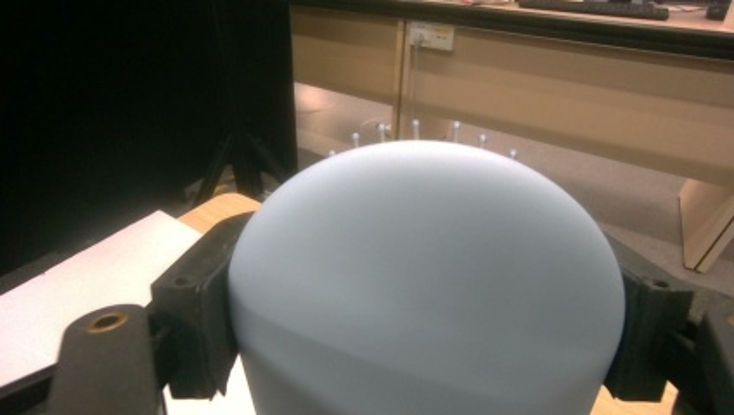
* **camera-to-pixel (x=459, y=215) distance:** 2.6 inches
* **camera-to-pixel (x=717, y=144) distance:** 44.5 inches
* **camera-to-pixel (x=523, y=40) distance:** 50.2 inches
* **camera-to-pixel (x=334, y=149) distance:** 79.2 inches
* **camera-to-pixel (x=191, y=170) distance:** 49.4 inches
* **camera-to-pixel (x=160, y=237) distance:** 15.8 inches
